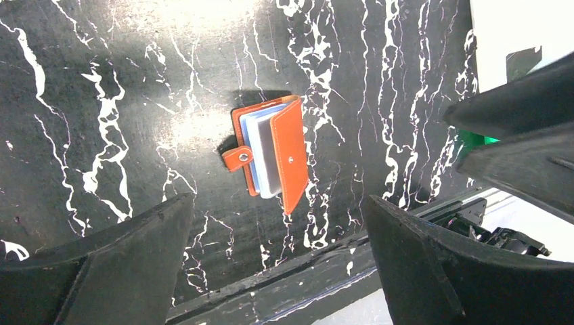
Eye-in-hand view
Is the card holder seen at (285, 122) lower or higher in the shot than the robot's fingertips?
higher

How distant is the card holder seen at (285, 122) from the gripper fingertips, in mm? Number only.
145

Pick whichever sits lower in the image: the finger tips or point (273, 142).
the finger tips

